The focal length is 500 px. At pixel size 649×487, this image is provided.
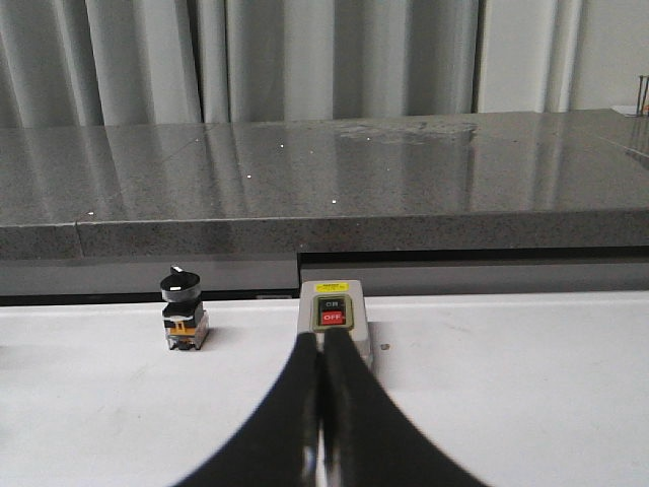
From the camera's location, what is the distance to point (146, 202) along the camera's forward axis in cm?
57.1

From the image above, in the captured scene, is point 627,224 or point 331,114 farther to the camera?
point 331,114

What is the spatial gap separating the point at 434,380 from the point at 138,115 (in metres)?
0.950

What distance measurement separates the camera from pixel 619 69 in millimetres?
1039

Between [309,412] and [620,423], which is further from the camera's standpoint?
[620,423]

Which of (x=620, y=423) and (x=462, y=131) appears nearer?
(x=620, y=423)

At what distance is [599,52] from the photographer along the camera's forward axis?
1028 millimetres

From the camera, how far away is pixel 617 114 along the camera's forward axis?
99.2 cm

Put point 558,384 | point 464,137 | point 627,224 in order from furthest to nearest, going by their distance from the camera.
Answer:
1. point 464,137
2. point 627,224
3. point 558,384

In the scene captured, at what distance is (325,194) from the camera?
0.577 metres

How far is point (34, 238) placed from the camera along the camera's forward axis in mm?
516

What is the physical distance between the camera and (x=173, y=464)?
341mm

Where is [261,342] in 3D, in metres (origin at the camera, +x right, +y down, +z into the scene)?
(-0.056, 0.104, 0.470)

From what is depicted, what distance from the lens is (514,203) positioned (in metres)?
0.517

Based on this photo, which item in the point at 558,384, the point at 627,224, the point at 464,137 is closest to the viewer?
the point at 558,384

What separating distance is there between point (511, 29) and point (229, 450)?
44.78 inches

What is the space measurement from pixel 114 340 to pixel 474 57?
929 mm

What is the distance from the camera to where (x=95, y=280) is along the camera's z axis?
0.550m

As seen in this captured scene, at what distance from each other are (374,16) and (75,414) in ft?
3.125

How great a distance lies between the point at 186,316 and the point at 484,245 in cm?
29.7

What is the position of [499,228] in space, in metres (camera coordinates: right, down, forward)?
(0.177, -0.003, 0.498)

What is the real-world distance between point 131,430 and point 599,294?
466mm

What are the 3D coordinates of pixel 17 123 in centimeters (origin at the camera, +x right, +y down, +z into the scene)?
(-68.1, -24.3, 113.1)
